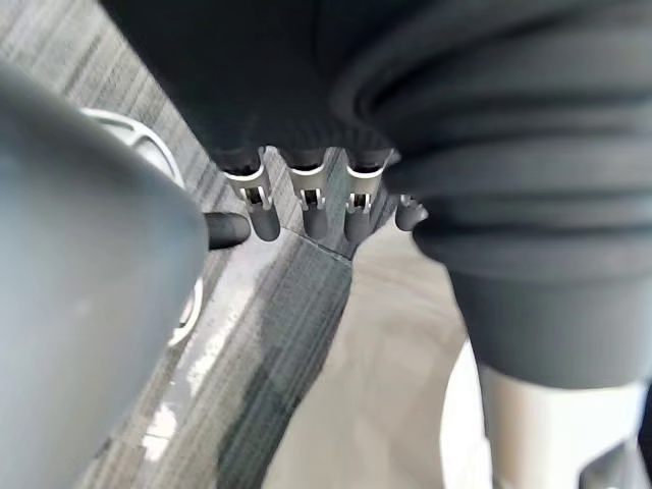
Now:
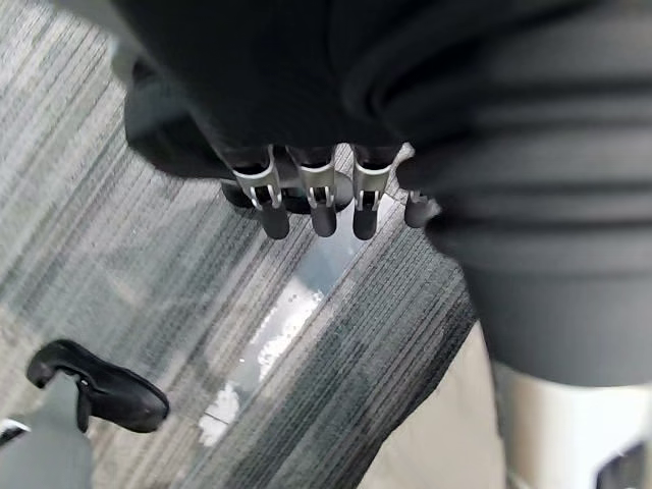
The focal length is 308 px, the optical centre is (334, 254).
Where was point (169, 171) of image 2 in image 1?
moved
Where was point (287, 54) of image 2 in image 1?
on the gripper
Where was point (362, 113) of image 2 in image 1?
on the gripper
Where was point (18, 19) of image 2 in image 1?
out of view
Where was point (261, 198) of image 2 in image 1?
on the gripper
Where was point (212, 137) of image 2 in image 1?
on the gripper
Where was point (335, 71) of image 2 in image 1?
on the gripper
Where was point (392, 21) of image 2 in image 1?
on the gripper
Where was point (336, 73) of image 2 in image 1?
on the gripper
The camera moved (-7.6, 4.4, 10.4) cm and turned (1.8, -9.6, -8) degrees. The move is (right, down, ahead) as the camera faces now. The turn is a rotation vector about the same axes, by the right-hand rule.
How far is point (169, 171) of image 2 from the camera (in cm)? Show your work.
Same point in image 1: it moved, so can't triangulate
Depth ≈ 14.8 cm
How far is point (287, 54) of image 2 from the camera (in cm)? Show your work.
Same point in image 1: it moves with the camera, so can't triangulate
Depth ≈ 6.2 cm
